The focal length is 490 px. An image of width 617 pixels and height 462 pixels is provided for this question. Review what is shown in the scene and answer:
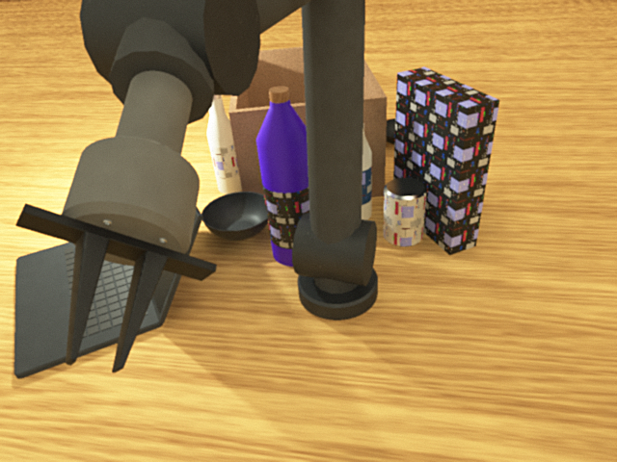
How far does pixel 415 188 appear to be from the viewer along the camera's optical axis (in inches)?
33.97

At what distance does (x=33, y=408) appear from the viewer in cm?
67.5

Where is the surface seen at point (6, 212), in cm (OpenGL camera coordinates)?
(-68.6, 4.3, -111.1)

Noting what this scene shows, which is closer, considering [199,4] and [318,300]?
[199,4]

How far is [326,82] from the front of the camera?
23.57 inches

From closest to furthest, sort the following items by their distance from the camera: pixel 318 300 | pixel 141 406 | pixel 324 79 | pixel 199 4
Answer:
pixel 199 4 → pixel 324 79 → pixel 141 406 → pixel 318 300

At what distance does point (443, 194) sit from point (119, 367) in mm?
673

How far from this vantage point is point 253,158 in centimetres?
97.7

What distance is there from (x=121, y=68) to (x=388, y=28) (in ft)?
6.727

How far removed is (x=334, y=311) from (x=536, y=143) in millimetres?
763

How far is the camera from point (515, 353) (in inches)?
27.27

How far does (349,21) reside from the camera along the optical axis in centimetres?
56.7

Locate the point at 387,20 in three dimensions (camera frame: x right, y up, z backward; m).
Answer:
(0.369, 0.989, -2.300)

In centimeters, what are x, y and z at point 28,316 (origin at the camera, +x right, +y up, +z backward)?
(-46.2, -14.1, -80.9)

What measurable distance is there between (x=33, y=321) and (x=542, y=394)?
0.771m

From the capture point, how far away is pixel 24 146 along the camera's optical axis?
1403mm

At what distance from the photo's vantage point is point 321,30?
22.45 inches

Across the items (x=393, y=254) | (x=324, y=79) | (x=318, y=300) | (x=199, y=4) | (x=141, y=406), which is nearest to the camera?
(x=199, y=4)

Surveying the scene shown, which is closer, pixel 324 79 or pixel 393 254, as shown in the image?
pixel 324 79

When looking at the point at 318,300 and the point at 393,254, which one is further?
the point at 393,254

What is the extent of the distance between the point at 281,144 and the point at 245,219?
0.977 feet

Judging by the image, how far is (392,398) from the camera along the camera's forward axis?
0.647m

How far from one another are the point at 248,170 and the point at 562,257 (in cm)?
60.5
